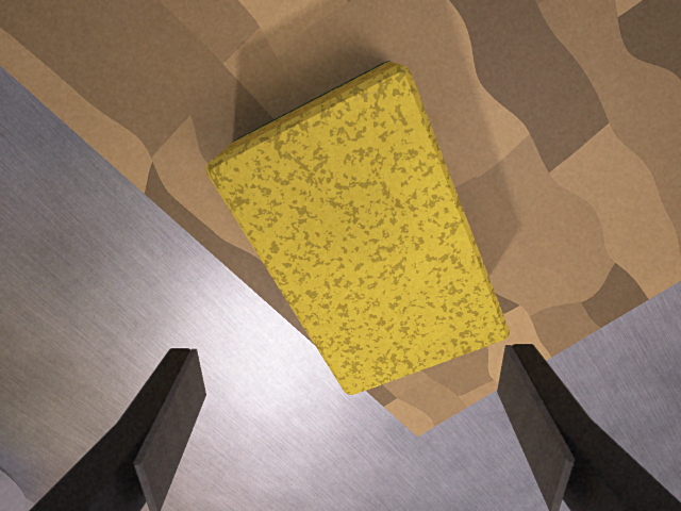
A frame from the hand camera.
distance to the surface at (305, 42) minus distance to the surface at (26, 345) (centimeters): -6.4
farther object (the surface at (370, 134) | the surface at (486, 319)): surface at (486, 319)
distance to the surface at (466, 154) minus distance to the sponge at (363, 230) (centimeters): 2.8
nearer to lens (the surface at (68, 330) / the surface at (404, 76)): surface at (404, 76)
